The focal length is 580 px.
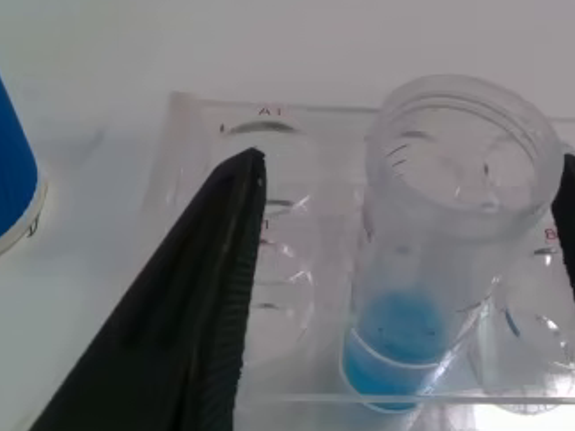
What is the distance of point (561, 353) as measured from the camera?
7.08 inches

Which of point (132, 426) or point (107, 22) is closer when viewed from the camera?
point (132, 426)

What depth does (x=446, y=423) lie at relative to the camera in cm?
18.0

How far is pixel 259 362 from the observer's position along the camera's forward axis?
0.614 ft

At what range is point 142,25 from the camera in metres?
0.286

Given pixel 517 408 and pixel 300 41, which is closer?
pixel 517 408

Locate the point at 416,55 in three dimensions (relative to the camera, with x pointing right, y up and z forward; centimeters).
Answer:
(6.3, 7.8, 27.1)

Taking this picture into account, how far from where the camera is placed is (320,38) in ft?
0.916

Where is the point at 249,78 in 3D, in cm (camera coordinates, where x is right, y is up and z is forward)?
(-1.7, 6.4, 26.7)

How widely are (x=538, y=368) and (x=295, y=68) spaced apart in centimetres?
16.8

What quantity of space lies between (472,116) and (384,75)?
0.177 metres

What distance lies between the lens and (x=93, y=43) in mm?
280

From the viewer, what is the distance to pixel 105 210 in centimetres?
23.0

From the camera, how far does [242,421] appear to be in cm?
18.5

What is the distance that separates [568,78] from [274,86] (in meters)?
0.141

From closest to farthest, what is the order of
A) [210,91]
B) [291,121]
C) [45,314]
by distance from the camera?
1. [291,121]
2. [45,314]
3. [210,91]

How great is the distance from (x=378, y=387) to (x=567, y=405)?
0.074 m

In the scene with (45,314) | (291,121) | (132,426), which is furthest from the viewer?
(45,314)

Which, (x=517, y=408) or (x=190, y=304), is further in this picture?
(x=517, y=408)

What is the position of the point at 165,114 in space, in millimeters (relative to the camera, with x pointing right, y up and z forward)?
(-52, 44, 257)

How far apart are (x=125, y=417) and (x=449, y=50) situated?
0.810 ft

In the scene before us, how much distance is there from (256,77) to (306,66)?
24 mm

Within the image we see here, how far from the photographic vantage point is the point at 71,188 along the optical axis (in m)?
0.236
